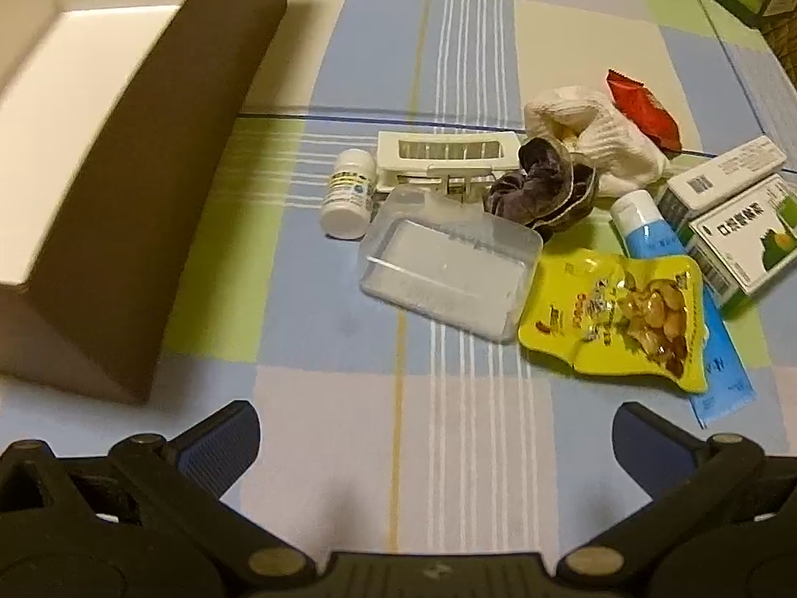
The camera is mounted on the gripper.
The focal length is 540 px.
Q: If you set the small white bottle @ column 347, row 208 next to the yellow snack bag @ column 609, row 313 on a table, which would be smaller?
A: The small white bottle
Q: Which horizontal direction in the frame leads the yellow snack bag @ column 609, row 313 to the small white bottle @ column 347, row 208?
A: Left
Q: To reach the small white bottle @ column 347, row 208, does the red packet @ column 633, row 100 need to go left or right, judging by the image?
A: Left
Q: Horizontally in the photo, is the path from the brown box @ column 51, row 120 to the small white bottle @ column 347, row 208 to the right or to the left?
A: Right
